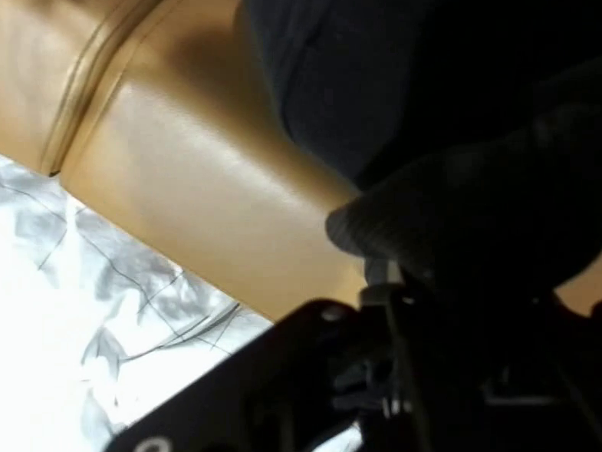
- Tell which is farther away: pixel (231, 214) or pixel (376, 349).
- pixel (231, 214)
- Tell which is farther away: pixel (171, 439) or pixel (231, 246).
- pixel (231, 246)
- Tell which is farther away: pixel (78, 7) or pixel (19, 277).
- pixel (19, 277)
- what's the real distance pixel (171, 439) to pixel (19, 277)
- 27.0 inches
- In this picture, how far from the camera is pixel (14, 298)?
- 27.9 inches
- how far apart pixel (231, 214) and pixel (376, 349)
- 10.4 inches
